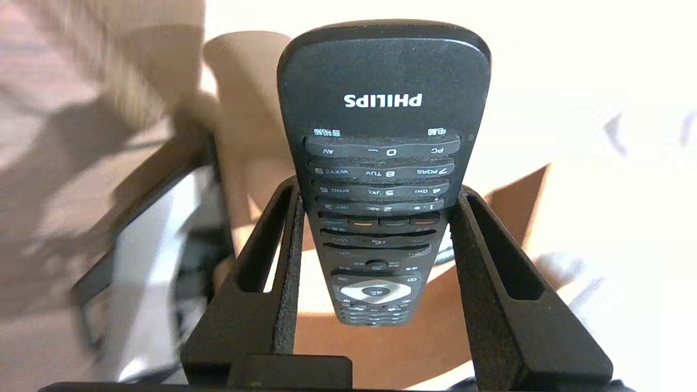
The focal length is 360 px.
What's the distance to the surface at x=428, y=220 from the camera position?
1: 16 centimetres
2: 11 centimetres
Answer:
2
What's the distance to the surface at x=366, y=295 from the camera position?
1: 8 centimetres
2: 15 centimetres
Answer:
2
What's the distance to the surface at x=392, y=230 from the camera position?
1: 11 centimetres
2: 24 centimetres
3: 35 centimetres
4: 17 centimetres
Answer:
1
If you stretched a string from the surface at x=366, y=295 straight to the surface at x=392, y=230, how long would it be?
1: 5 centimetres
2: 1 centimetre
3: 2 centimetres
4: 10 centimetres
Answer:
1
